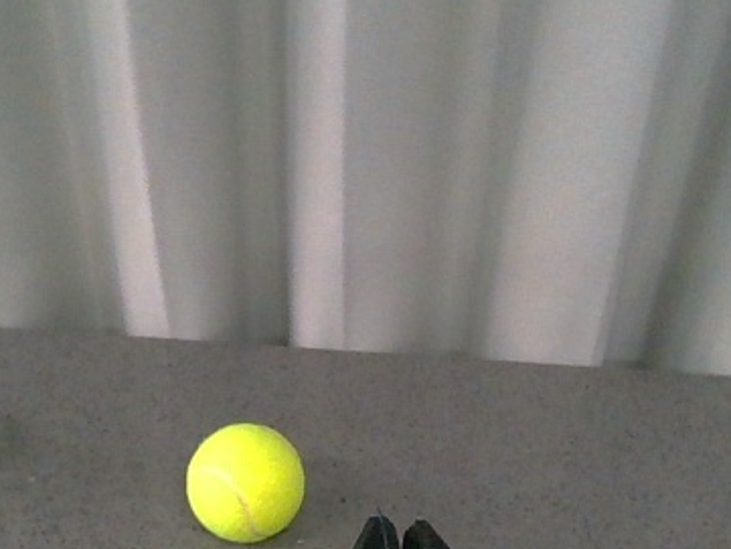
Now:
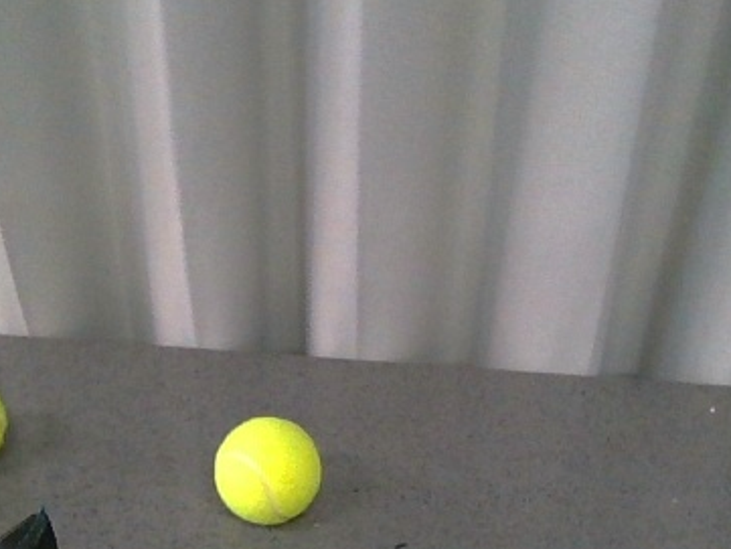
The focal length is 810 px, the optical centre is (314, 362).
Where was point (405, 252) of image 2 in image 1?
[395, 236]
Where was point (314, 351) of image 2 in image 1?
[298, 341]
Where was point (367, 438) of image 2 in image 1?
[355, 440]
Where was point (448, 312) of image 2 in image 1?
[441, 300]
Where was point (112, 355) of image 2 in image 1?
[79, 348]
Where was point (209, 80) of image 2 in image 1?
[178, 47]
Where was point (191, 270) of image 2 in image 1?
[162, 256]
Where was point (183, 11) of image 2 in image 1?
out of view
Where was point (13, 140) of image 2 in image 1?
out of view
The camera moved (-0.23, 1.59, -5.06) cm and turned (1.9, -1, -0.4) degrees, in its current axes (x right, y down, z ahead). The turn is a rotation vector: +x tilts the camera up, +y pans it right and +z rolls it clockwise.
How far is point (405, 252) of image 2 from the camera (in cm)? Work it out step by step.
In image 1: (395, 236)
Lens distortion: small
With the camera's turn undone = (395, 236) rotated by (-1.9, 1, 0.4) degrees = (410, 264)
Shift in y = 264 - 252 = 12 px
Pixels from centre = 264 - 362 = -98 px
Depth = (focal length · move down - pixels from centre · move ahead) / shift = (810 · 1.59 - (-98) · (-5.06)) / 12 = (1287.9 - 495.88) / 12 = 792.02 / 12 = 66.0 cm
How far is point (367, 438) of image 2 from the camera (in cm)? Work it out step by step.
In image 1: (355, 440)
Lens distortion: small
With the camera's turn undone = (355, 440) rotated by (-1.9, 1, 0.4) degrees = (369, 468)
Shift in y = 468 - 438 = 30 px
Pixels from centre = 468 - 362 = 106 px
Depth = (focal length · move down - pixels from centre · move ahead) / shift = (810 · 1.59 - 106 · (-5.06)) / 30 = (1287.9 - (-536.36)) / 30 = 1824.26 / 30 = 60.8 cm
